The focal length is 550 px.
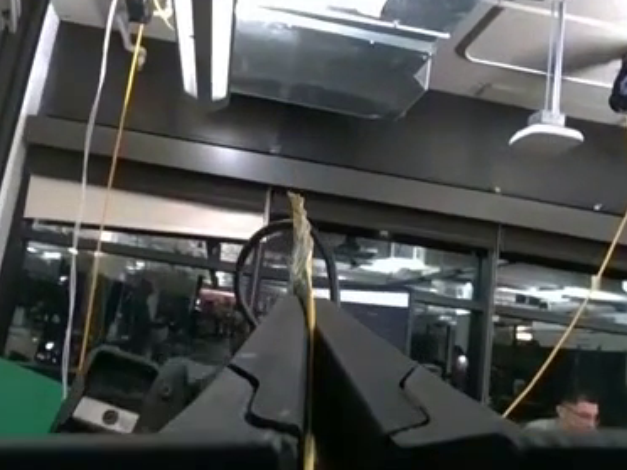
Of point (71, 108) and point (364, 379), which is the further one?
point (71, 108)

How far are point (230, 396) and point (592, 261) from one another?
439.4cm

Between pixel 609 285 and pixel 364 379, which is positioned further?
pixel 609 285

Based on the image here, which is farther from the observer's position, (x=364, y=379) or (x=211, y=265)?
(x=211, y=265)

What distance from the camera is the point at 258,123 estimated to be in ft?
12.227

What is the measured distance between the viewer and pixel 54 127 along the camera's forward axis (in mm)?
3531

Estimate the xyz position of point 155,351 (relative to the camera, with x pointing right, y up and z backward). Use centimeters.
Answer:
(-111.0, -81.5, -373.4)

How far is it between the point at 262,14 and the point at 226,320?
6.832 ft

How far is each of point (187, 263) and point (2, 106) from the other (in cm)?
333.5

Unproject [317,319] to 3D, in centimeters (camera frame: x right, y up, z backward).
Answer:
(0.0, -1.4, -9.4)

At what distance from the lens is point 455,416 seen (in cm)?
6.2

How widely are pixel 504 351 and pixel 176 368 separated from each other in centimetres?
393.3

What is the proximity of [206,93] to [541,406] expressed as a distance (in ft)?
9.888

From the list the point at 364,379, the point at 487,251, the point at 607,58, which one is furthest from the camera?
the point at 487,251

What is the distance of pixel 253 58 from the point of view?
10.327ft

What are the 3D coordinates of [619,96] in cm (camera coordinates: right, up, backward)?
(188.4, 86.1, -355.0)

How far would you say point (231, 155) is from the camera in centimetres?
369.3

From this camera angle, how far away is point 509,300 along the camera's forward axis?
3912 mm

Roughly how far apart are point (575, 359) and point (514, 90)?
6.202ft

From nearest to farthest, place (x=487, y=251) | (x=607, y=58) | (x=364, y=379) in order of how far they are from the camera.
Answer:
(x=364, y=379), (x=607, y=58), (x=487, y=251)

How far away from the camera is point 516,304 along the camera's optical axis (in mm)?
3913

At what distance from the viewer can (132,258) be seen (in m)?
3.756

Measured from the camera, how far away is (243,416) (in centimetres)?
6.0
